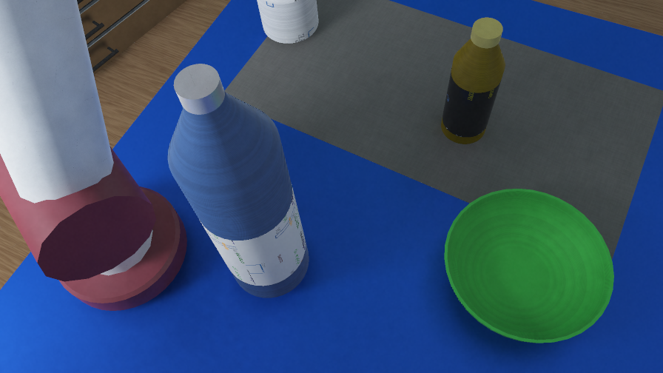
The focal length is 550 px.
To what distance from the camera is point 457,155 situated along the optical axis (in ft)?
2.248

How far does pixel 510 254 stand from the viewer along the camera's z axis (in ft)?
2.012

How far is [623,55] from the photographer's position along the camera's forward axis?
0.747 m

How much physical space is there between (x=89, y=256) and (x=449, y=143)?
0.430 metres

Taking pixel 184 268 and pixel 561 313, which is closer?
pixel 561 313

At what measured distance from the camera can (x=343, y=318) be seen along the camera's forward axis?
1.947ft

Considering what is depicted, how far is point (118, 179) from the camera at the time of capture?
19.62 inches

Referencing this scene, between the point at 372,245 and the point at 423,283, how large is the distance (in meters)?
0.071

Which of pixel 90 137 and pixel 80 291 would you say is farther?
pixel 80 291

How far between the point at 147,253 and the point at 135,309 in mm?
65

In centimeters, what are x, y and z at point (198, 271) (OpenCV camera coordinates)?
(-15.1, 9.6, 63.0)

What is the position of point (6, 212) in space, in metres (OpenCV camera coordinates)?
(-0.852, 0.067, 1.451)

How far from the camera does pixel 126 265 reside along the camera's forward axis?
0.591 m

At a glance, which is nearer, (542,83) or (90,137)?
(90,137)

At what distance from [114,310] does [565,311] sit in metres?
0.480

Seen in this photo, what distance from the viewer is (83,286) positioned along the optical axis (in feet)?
1.941

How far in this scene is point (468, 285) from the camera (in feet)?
1.937

